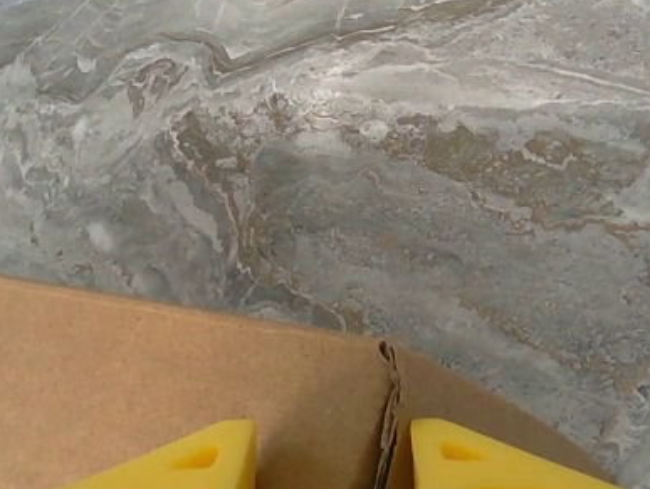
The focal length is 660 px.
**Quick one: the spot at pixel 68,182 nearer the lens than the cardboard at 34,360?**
No.

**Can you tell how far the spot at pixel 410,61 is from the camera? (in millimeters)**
343 mm.

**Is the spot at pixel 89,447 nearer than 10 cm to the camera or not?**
No.

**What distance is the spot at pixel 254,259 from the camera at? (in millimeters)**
336 mm.

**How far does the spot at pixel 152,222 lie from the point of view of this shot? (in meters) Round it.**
0.39 m.

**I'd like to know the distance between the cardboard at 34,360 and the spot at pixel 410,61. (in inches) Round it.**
10 in.

